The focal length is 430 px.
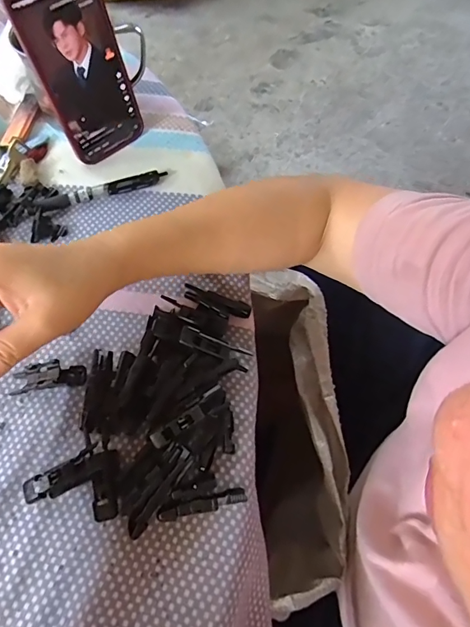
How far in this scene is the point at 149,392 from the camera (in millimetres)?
282

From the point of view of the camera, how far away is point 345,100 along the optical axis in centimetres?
167.3

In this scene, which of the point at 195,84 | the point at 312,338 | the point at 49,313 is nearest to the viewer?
the point at 49,313

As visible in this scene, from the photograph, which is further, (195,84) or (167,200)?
(195,84)

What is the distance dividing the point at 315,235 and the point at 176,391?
6.53 inches

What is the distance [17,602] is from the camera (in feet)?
0.871

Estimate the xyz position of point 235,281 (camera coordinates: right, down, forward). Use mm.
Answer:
(-1, -29, 354)

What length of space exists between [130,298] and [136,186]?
0.114 m

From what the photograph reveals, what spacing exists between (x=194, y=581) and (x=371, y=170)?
1.505 m

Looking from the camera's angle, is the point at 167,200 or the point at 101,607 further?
the point at 167,200

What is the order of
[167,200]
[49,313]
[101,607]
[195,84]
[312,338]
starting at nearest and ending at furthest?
1. [49,313]
2. [101,607]
3. [167,200]
4. [312,338]
5. [195,84]

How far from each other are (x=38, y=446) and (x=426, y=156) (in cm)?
162.4

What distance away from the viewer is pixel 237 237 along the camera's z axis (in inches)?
12.71

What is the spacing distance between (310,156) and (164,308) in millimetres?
1330

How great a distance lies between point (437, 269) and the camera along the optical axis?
0.948 feet

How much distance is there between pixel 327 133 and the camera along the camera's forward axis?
1.544 metres

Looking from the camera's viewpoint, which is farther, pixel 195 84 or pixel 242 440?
pixel 195 84

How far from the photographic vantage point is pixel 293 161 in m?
1.500

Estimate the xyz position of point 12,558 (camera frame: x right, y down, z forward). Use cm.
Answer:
(-13.7, 14.6, 27.3)

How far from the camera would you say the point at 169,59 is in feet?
5.973

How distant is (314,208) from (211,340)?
138mm

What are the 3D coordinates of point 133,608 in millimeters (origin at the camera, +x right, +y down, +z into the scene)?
(-60, 168, 268)

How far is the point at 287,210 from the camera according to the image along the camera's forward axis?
34.5cm
